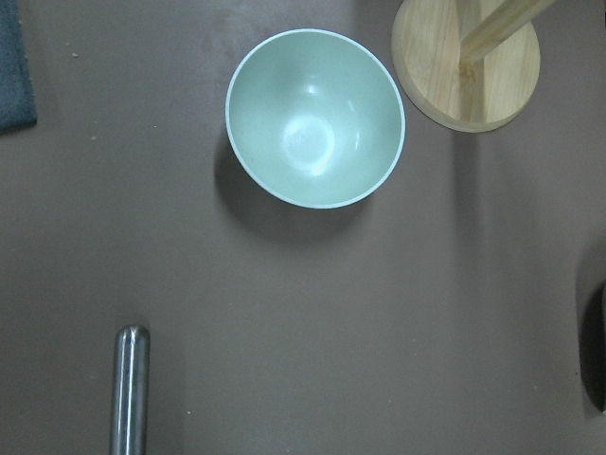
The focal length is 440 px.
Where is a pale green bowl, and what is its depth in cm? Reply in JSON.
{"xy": [314, 109], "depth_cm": 36.4}
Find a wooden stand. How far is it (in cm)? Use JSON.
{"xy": [468, 57], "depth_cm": 39.4}
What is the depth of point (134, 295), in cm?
33.2
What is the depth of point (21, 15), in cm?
33.5
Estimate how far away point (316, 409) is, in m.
0.351
